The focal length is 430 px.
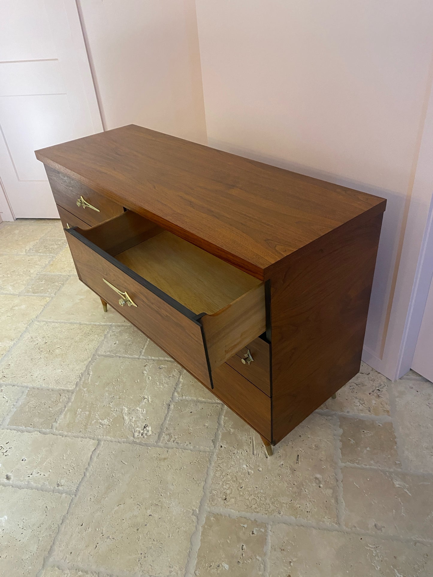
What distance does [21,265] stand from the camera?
87.1 inches

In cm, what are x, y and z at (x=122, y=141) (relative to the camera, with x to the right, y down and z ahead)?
(-35, -54, 157)

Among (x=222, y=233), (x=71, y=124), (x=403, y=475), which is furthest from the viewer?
(x=71, y=124)

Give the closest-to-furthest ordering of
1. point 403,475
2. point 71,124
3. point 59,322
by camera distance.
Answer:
point 403,475 < point 59,322 < point 71,124

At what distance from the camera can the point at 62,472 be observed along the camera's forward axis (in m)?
1.23

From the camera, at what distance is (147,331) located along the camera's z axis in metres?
1.17

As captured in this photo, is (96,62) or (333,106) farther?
(96,62)

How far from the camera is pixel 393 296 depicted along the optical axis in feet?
4.09

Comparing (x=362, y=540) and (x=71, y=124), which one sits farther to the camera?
(x=71, y=124)

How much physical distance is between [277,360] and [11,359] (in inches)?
44.6

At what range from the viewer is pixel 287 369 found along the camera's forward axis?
1037mm

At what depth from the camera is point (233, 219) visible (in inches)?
39.5

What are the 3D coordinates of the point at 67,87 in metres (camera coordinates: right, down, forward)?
(-0.74, -1.00, 2.13)

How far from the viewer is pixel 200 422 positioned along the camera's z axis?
1332mm

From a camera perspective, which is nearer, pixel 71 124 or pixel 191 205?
pixel 191 205

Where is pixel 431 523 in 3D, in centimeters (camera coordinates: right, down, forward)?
(52, 57, 103)

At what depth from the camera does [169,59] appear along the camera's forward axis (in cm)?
184

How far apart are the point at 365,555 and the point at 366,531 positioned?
6 centimetres

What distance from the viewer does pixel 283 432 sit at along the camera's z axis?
117 centimetres

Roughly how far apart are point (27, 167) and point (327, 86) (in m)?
1.89

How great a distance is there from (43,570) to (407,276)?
3.89ft

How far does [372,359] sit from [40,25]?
2077 millimetres

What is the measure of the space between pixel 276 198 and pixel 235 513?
2.65 feet
